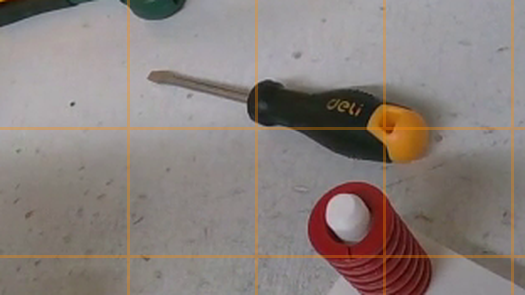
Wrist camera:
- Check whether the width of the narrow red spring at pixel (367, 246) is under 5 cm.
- yes
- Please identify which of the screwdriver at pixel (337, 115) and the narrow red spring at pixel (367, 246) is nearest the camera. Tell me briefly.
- The narrow red spring, it seems.
